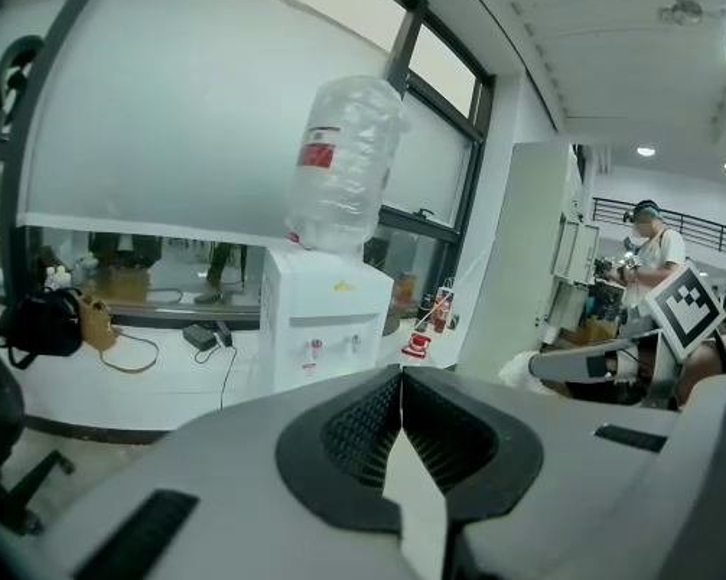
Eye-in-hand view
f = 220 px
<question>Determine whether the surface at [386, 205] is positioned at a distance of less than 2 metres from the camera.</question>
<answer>Yes</answer>
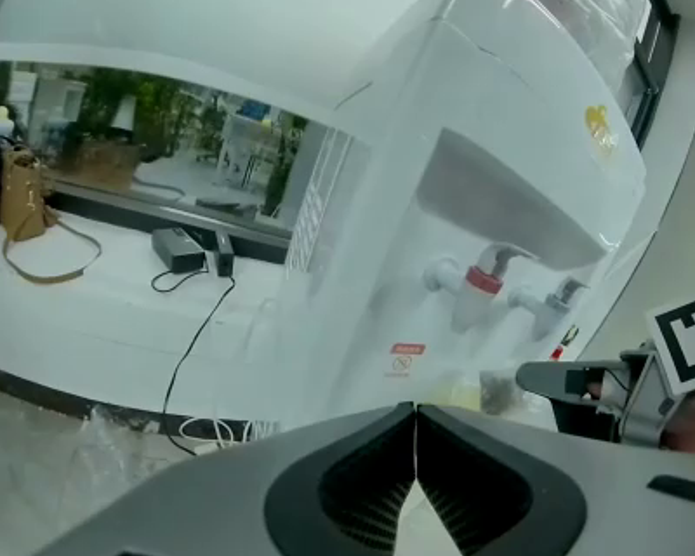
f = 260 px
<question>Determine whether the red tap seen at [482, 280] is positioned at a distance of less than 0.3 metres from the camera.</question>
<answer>Yes</answer>
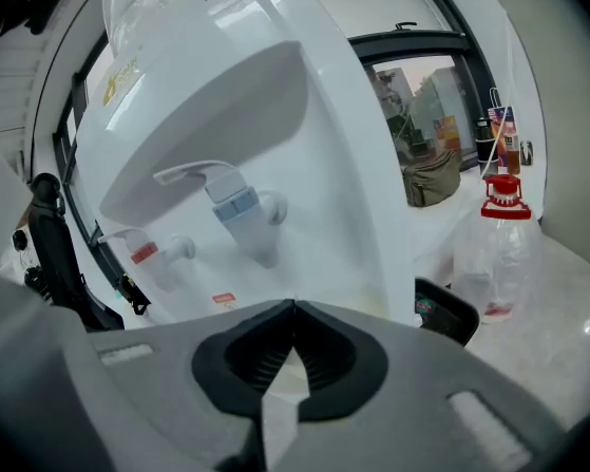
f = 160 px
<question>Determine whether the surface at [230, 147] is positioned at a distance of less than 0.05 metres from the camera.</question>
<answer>No</answer>
